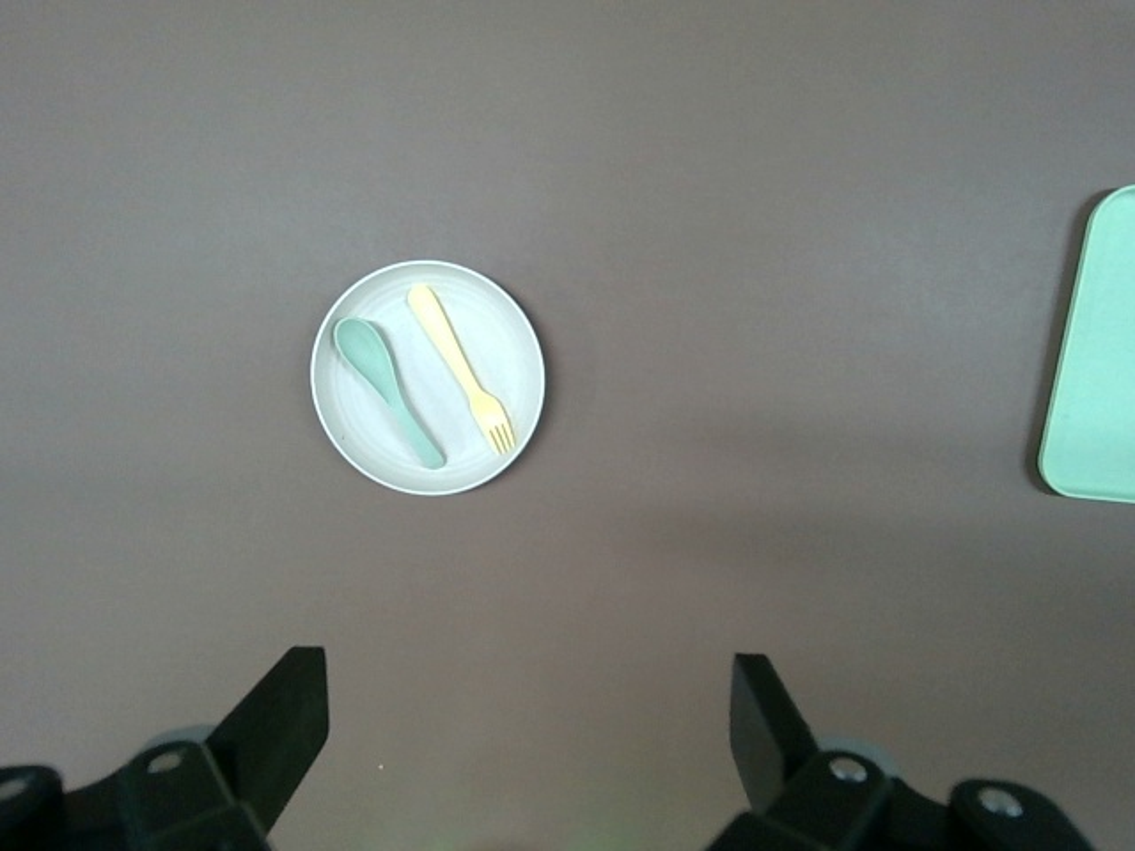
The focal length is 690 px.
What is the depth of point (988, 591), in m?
0.624
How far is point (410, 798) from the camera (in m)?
0.661
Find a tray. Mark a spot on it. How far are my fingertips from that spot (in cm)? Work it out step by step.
Where the fingertips would meet: at (529, 692), depth ~ 16.4 cm
Tray: at (1093, 346), depth ~ 58.5 cm
Forward = object depth - fingertip depth = 58.5 - 16.4 = 42.1 cm
Right of the fingertips ~ 45.8 cm
Down from the fingertips ~ -13.7 cm
Straight-line distance = sqrt(forward**2 + right**2 + down**2) = sqrt(42.1**2 + 45.8**2 + (-13.7)**2) = 63.7 cm
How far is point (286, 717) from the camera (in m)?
0.129
